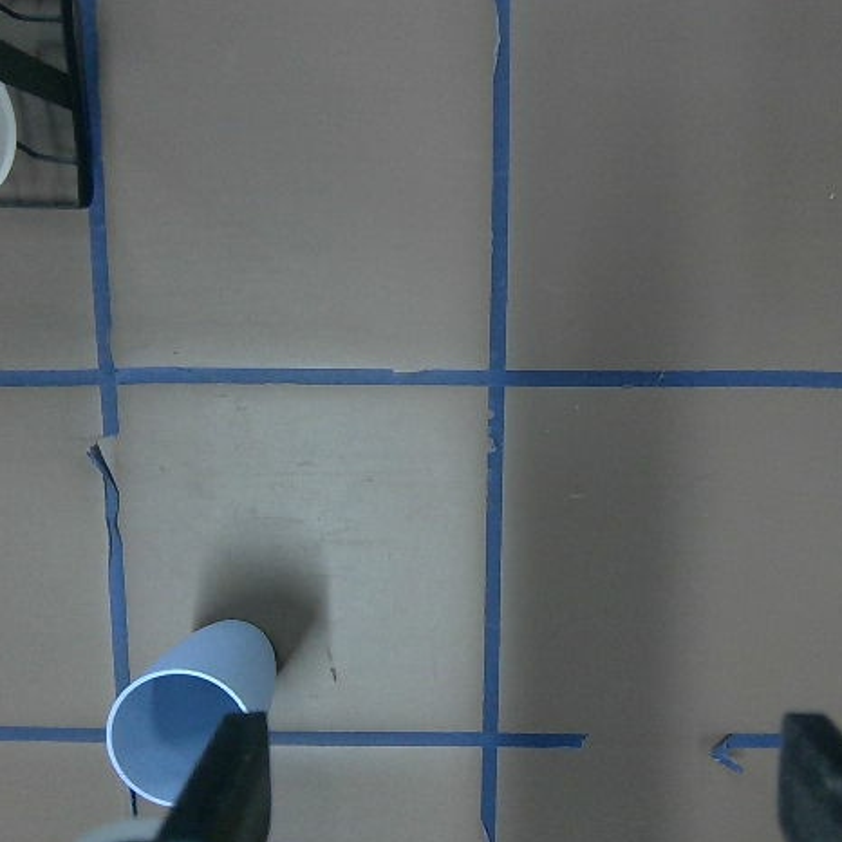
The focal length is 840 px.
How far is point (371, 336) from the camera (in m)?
0.515
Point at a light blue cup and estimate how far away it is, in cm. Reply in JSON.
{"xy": [165, 718], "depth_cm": 49.9}
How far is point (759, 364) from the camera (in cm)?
51.6
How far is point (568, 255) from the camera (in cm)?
50.7
